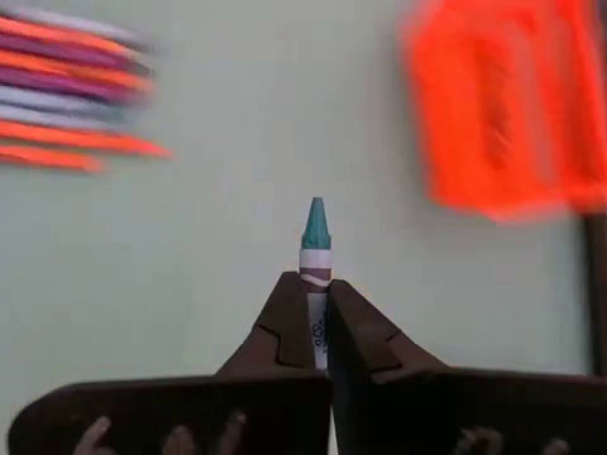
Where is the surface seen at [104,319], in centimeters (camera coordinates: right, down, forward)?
(-10.6, 4.9, 21.3)

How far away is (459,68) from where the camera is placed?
29.0cm

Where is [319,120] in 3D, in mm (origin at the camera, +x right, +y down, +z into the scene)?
(10, -70, 270)

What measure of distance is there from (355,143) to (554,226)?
0.17m

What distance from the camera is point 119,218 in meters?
0.22

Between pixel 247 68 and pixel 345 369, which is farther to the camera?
pixel 247 68

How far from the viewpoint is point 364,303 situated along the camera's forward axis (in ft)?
0.30

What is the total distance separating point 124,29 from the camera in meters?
0.23

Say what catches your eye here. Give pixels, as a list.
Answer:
- teal crayon (314, 247)

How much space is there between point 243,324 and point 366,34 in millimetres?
212

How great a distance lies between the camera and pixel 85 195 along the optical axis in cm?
21.7

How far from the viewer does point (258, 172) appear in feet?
0.83

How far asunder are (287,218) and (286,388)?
0.714 feet

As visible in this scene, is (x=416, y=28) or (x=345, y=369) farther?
(x=416, y=28)

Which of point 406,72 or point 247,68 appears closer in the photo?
point 247,68

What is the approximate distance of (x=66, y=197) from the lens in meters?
0.21

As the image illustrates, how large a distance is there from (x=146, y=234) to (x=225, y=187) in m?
0.05

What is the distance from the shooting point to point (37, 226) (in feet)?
0.68
